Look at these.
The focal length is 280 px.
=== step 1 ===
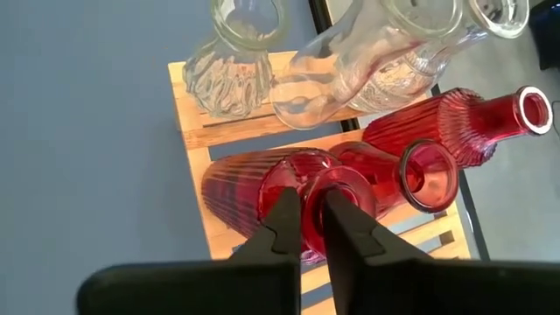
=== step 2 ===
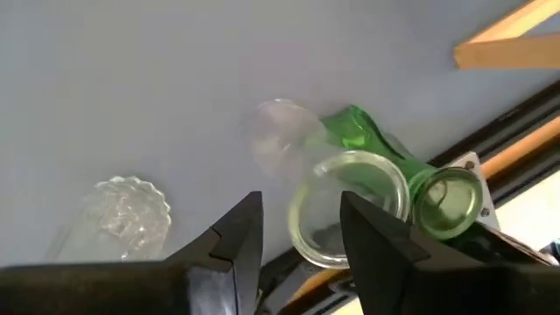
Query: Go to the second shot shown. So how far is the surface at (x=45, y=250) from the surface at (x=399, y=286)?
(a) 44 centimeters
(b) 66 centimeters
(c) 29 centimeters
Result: c
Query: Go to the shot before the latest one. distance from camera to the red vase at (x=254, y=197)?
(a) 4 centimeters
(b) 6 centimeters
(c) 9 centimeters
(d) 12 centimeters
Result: d
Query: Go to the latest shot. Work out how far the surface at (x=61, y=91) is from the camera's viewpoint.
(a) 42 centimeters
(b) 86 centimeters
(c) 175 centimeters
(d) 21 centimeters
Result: d
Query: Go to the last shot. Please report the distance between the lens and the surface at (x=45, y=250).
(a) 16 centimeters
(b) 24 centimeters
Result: b
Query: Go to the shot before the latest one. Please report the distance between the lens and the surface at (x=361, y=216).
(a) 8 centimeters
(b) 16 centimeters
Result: a
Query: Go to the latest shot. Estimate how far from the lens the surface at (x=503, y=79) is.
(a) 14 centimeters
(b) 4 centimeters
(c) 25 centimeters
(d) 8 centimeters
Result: c
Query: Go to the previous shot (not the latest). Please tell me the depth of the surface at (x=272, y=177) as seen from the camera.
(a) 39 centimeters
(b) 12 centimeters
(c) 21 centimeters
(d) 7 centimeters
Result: b
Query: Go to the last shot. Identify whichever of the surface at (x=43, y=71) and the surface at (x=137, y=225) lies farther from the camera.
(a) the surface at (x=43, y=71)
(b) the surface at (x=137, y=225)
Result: b
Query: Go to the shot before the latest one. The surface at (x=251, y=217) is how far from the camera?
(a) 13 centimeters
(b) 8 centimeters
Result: a
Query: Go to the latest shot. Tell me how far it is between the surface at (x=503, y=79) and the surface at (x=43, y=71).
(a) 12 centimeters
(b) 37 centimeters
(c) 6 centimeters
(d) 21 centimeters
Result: b
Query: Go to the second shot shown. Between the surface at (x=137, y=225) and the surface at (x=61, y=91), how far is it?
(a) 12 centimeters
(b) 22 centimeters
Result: a
